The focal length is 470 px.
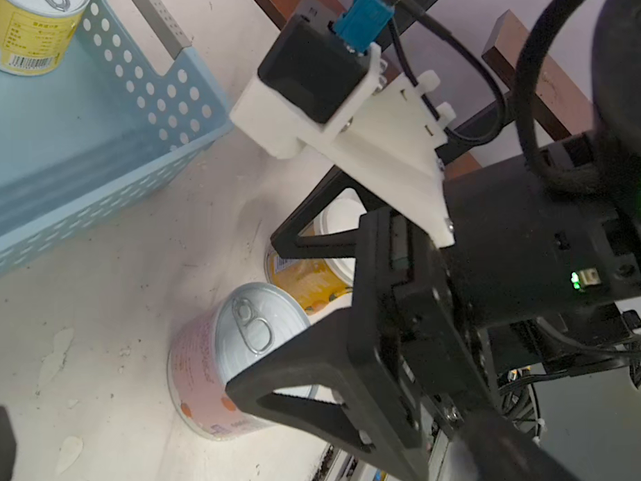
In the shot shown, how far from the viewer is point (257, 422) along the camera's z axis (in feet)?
0.917

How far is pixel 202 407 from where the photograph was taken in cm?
27.7

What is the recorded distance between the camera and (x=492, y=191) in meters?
0.185

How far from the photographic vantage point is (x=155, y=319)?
0.305 metres

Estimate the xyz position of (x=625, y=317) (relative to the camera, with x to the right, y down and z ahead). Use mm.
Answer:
(212, 47, 385)

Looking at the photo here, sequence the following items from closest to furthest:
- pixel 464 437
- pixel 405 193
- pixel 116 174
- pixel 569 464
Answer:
pixel 464 437, pixel 405 193, pixel 116 174, pixel 569 464

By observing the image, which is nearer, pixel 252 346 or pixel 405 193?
pixel 405 193

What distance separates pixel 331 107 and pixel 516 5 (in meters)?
0.574

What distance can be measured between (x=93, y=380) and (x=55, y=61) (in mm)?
213

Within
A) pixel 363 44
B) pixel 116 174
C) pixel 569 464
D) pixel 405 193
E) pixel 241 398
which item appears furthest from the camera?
pixel 569 464

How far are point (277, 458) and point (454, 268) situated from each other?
206 millimetres

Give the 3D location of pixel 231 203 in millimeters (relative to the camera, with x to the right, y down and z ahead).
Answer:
(-77, -30, 389)

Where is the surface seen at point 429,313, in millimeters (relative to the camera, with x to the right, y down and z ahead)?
(33, 21, 164)

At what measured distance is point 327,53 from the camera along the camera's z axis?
150 mm

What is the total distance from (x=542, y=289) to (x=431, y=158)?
0.056m

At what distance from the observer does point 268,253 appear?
1.292ft

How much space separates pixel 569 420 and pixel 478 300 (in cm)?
48.7

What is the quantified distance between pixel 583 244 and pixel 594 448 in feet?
1.728

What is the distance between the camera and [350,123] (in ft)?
0.562

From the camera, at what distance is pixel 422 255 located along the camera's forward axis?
172 mm

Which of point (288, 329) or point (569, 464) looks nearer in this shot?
point (288, 329)

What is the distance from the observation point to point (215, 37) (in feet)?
1.511

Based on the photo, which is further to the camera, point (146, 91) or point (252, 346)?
point (146, 91)
